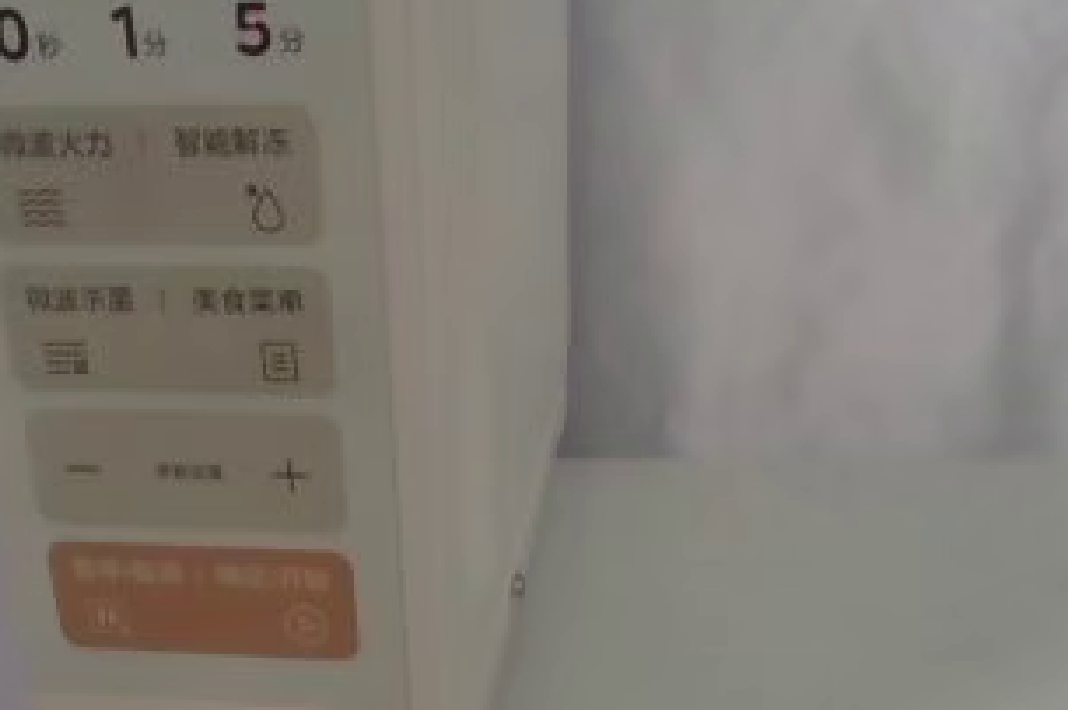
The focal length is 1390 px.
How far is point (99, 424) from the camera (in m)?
0.245
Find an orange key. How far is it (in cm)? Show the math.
Location: (211, 599)
Endpoints: (55, 591), (356, 607)
Apparent size = √((356 - 55)² + (607 - 591)²) = 301 px
True size ≈ 5.8 cm
Distance = focal length · true size / apparent size = 1390 · 5.8 / 301 = 26.8 cm
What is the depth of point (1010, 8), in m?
0.523
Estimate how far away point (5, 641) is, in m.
0.271
